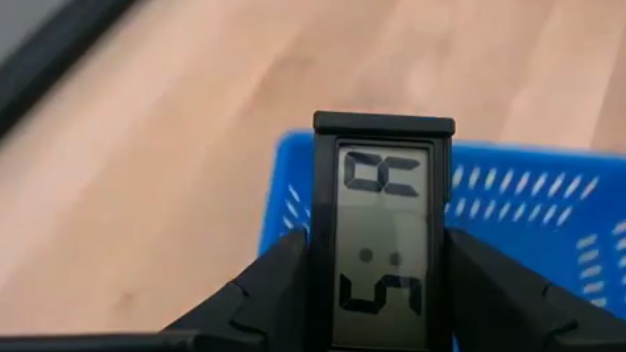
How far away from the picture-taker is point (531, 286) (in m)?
0.072

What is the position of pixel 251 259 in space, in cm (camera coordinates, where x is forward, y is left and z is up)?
(22.2, 3.2, -4.3)

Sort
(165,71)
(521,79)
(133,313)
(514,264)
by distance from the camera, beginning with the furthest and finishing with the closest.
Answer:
1. (165,71)
2. (521,79)
3. (133,313)
4. (514,264)

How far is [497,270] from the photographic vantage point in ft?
0.257

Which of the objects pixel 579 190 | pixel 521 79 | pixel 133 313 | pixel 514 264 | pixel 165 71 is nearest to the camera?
pixel 514 264

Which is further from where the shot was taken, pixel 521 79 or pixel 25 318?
pixel 521 79

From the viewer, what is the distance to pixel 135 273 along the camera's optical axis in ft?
0.736

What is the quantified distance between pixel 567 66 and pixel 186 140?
0.783 feet

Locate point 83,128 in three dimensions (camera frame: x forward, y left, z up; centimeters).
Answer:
(26.7, 14.0, 2.9)

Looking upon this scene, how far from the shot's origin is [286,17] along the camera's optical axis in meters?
0.294

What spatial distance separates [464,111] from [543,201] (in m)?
0.076

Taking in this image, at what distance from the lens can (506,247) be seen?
0.691 ft

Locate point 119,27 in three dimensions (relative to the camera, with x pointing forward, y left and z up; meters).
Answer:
(0.302, 0.135, 0.104)

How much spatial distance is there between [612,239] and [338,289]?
0.511ft

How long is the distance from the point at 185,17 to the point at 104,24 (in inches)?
2.07

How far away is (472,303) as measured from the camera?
8.1 centimetres

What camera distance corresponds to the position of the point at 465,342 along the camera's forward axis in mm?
85

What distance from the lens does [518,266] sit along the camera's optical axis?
0.264ft

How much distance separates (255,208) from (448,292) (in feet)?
0.504

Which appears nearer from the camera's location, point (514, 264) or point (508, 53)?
point (514, 264)

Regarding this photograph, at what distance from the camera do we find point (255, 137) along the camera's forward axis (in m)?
0.254

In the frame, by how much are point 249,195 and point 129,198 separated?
68 millimetres

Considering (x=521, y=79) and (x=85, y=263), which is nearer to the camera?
(x=85, y=263)
